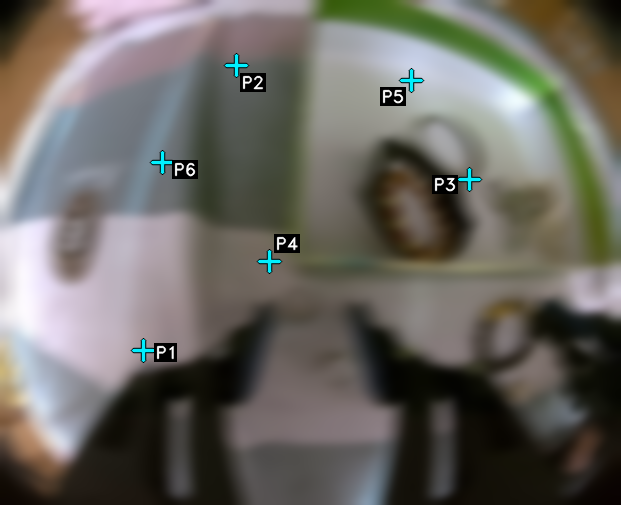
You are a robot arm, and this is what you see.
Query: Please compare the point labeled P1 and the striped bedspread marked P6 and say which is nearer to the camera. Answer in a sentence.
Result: The nearer one is the point labeled P1.
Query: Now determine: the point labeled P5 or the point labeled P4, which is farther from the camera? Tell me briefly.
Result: Looks like the point labeled P5.
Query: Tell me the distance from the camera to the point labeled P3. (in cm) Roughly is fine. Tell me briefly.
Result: Roughly 14 centimeters from the viewpoint.
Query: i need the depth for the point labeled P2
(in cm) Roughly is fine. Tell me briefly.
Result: Looks like 16 centimeters.
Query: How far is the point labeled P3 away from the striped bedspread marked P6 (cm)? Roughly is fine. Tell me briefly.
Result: Best guess: 22 centimeters.
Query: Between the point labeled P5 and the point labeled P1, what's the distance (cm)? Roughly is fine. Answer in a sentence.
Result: They're about 29 centimeters apart.
